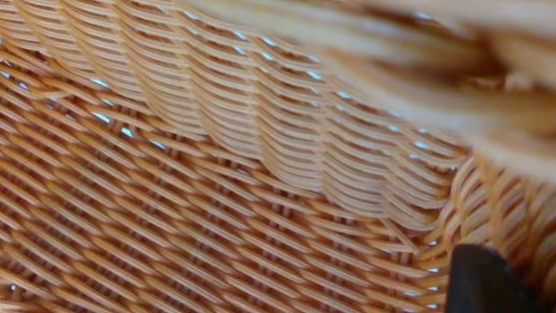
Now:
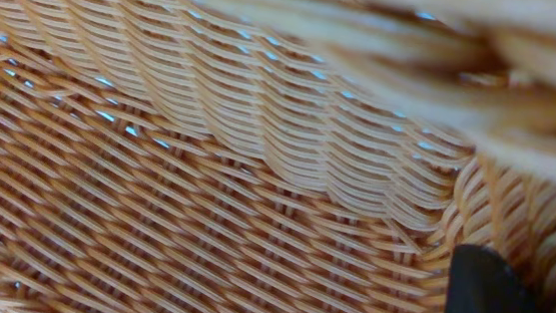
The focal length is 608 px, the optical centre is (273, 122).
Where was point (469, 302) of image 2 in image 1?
on the gripper
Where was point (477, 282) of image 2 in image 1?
on the gripper
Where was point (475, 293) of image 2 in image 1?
on the gripper
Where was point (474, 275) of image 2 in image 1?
on the gripper
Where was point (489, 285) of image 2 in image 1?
on the gripper
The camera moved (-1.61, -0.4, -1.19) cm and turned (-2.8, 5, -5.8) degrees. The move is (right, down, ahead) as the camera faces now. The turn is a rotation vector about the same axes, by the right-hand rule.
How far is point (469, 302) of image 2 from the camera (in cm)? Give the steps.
Match in image 1: it moves with the camera, so can't triangulate
Estimated depth ≈ 10.4 cm
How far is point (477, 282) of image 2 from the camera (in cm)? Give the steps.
Match in image 1: it moves with the camera, so can't triangulate
Estimated depth ≈ 10.6 cm
